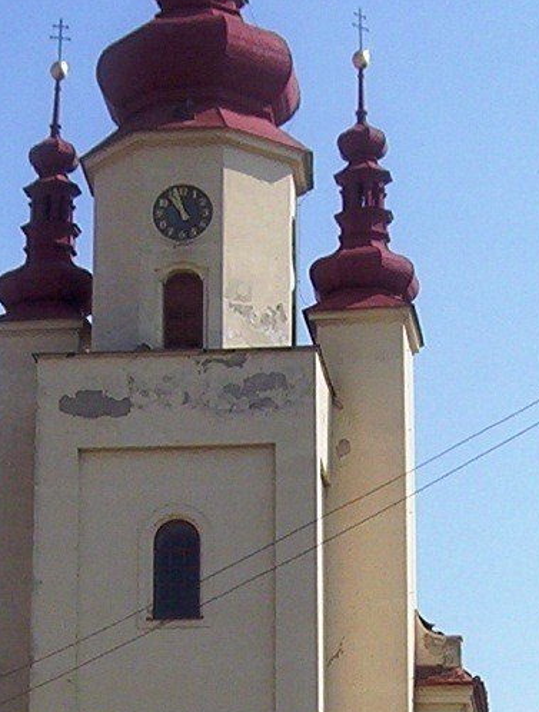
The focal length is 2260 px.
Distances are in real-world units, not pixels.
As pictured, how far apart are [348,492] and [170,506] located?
5229 mm

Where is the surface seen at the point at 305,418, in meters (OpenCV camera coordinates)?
(0.64, 1.12, 40.67)

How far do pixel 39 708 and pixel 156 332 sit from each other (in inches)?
291

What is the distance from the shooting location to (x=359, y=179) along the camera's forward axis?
164ft

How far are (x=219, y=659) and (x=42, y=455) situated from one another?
4.97 m

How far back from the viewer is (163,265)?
42.2 m

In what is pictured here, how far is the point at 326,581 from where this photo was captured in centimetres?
4254

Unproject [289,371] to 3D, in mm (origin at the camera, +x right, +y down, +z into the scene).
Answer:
(361, 272, 40869)

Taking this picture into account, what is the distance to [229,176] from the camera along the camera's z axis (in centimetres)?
4249

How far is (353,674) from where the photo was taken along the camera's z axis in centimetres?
4249

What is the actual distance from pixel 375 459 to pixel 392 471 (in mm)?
418

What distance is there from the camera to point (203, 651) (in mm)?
39458

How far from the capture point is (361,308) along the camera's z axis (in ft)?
153

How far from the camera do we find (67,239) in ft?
158

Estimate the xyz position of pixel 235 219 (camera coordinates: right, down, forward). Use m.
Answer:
(-0.64, -2.53, 42.33)

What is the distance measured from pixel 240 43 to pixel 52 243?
22.0ft

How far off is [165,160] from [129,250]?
1.81 metres

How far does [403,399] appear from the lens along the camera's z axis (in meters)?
45.7
